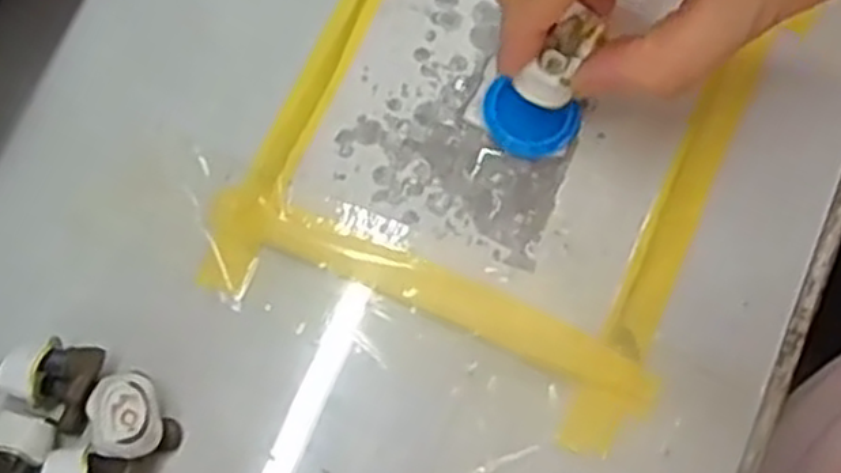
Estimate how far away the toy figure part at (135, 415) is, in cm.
27.8
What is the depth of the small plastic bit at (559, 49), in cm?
28.5
